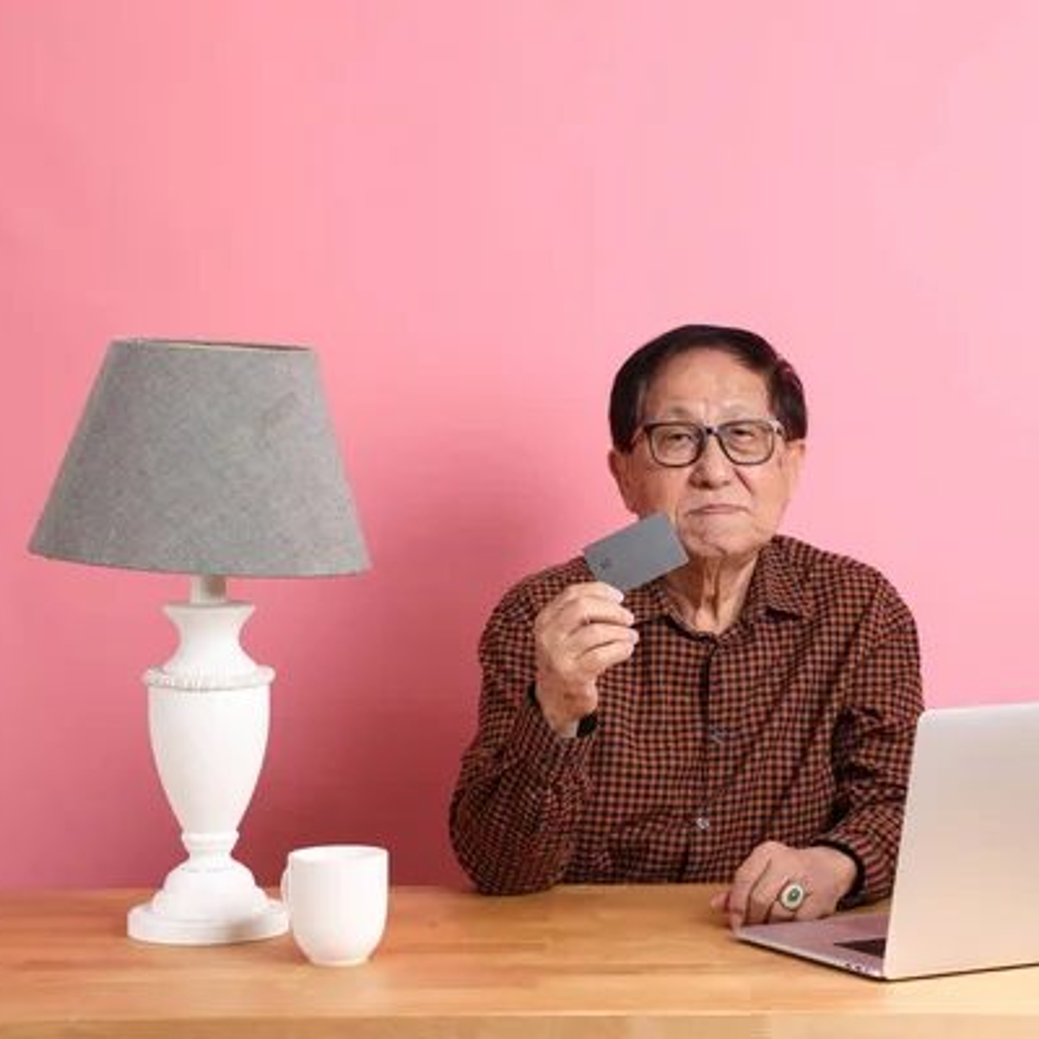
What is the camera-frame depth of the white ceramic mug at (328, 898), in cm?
181.0
